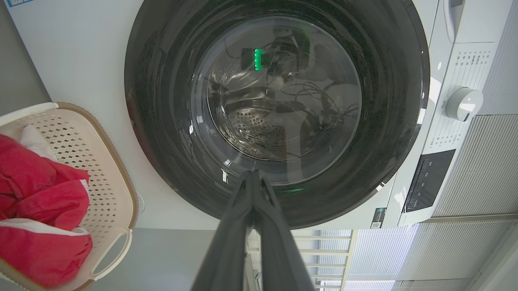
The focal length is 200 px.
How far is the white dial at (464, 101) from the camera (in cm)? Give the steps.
Real size ≈ 4.8 cm
Edges: (459, 120), (469, 88)
Apparent size = √((469 - 459)² + (120 - 88)²) = 34 px
Depth = focal length × real size / apparent size = 200 × 4.8 / 34 = 28.2 cm
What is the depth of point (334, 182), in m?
0.350
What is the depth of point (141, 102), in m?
0.306
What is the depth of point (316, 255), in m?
1.417
